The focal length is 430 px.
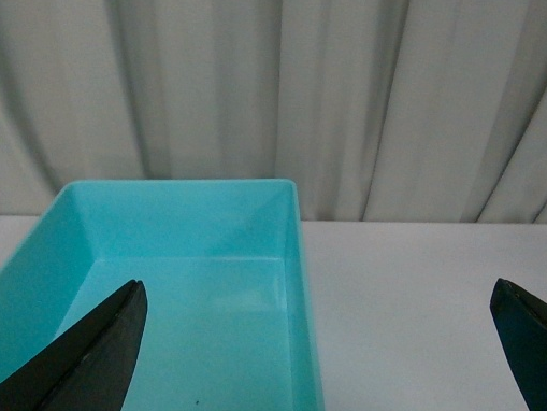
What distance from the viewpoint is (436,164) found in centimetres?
50.7

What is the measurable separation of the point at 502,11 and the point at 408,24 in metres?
0.089

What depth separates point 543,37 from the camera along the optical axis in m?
0.437

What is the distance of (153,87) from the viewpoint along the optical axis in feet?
1.554

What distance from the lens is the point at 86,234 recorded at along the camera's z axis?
476 millimetres

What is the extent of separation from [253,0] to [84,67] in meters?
0.187

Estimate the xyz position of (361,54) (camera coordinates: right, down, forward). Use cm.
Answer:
(9.2, -15.7, 44.1)

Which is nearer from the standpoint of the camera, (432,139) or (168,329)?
(168,329)

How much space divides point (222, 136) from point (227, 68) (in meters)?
0.080

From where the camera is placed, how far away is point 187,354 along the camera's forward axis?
1.270 feet

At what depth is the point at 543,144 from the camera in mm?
491

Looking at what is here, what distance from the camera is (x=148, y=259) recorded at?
495 mm

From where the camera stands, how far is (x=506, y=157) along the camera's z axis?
51.3 centimetres

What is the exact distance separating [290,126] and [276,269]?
162mm

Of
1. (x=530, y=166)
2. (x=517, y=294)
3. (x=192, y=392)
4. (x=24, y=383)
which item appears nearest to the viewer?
(x=24, y=383)

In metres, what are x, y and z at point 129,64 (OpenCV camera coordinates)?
(-0.155, -0.152, 0.457)

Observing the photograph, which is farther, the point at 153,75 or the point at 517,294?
the point at 153,75

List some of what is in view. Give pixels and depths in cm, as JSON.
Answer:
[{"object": "turquoise bin", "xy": [301, 285], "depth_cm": 33.6}]
